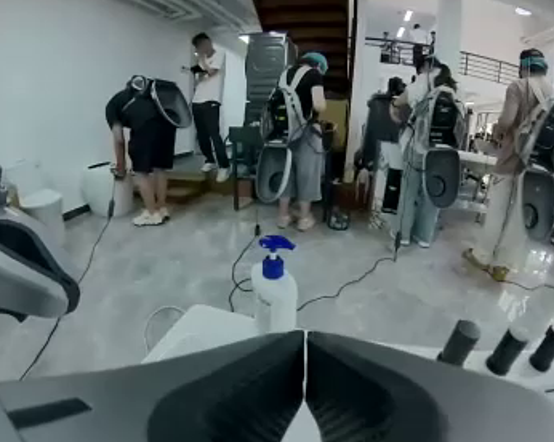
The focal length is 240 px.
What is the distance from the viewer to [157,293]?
1.351 metres

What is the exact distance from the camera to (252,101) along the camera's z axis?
277.9 cm

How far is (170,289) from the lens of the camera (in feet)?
4.587

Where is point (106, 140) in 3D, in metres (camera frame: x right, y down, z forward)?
(-2.070, -0.946, 2.580)

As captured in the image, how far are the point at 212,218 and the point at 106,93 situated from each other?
2.019 metres

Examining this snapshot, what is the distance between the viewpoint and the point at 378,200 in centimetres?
211.0

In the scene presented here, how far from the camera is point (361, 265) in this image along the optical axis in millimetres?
1642

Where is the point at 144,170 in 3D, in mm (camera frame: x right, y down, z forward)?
(-1198, -445, 2068)

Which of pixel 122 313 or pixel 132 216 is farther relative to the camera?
pixel 132 216

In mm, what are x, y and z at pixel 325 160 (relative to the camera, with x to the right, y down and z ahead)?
(439, -551, 2137)

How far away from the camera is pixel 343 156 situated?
2722 millimetres

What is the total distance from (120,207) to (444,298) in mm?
2966

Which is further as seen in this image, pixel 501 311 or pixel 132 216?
pixel 132 216

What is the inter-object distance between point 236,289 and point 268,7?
3.539m

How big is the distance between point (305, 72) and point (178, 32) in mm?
3046

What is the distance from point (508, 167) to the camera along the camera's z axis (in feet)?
3.974

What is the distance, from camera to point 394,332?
42.55 inches

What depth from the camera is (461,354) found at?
0.950 feet

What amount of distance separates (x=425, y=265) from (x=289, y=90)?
1.654m

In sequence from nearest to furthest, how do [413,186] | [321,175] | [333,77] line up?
[413,186]
[321,175]
[333,77]

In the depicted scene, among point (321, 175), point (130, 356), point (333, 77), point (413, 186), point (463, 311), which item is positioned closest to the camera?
point (130, 356)

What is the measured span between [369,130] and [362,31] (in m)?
1.208

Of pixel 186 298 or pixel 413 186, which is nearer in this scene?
pixel 186 298
